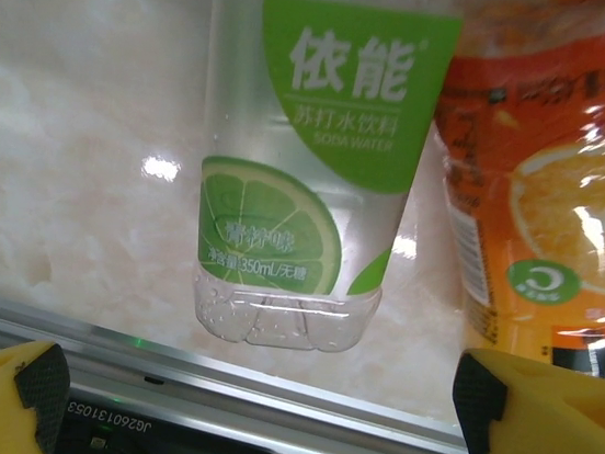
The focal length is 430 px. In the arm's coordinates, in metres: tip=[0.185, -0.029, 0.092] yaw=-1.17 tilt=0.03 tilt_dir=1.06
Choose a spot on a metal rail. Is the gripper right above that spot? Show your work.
Metal rail: at (242, 381)
Where the gripper would land: (262, 295)
Offset right in the image ≈ -0.009 m
Offset up in the image ≈ -0.095 m
Image right, in the arm's axes = (cos(yaw), sin(yaw)) = (cos(-1.17), sin(-1.17)) = (0.390, -0.921)
Image up, in the arm's axes = (-sin(yaw), cos(yaw)) = (0.921, 0.390)
Move = offset right · image right + offset up · image up = -0.009 · (0.390, -0.921) + (-0.095) · (0.921, 0.390) = (-0.091, -0.029) m
New position = tip + move = (0.185, -0.029) + (-0.091, -0.029) = (0.094, -0.058) m
Distance to move = √((-0.091)² + (-0.029)²) = 0.096 m
Lined up (within 0.02 m)? 0.096 ≥ 0.02, so no
